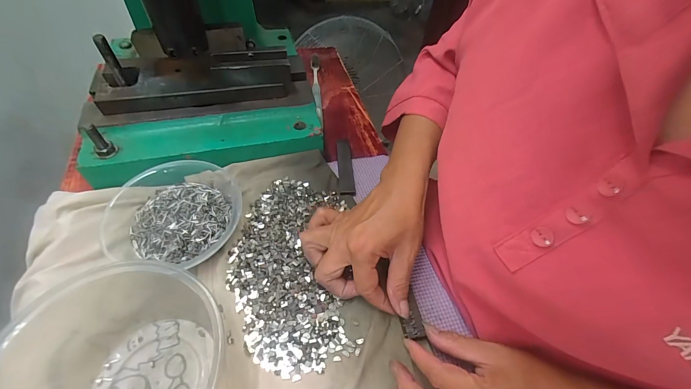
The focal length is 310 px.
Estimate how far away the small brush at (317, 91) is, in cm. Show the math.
Opposite edges: (318, 56), (322, 129)
Actual span across the view ≈ 11.7 cm
Apparent span = √((322 - 318)² + (129 - 56)²) = 73 px
Distance from the camera = focal length × actual span / apparent span = 310 × 11.7 / 73 = 49.7 cm
